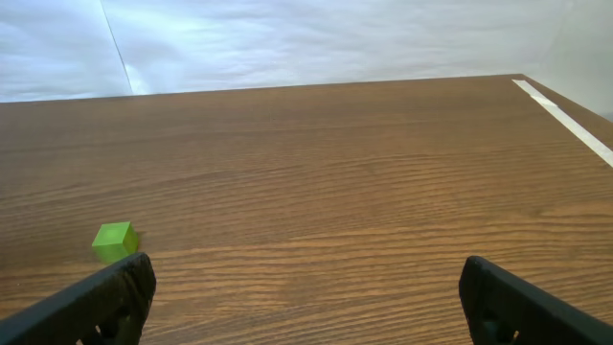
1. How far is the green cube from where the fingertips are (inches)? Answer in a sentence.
I'd put it at 10.1 inches.
